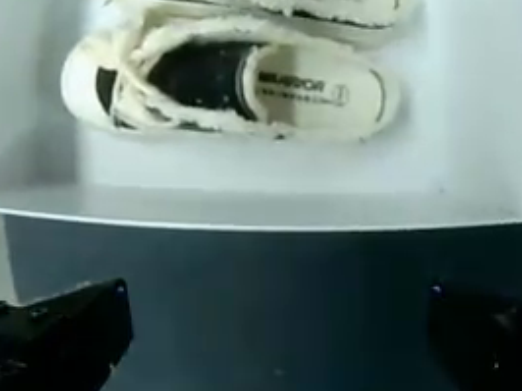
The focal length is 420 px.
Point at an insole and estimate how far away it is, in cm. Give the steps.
Pixel: (314, 91)
Endpoints: (315, 128), (327, 53)
Apparent size = √((327 - 315)² + (128 - 53)²) = 76 px
Actual size ≈ 6.0 cm
Distance = focal length · actual size / apparent size = 420 · 6.0 / 76 = 33.2 cm
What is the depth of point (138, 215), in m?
0.216
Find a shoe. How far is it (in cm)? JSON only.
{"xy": [218, 77], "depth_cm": 26.5}
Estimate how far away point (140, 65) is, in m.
0.266
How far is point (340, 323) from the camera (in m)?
0.349
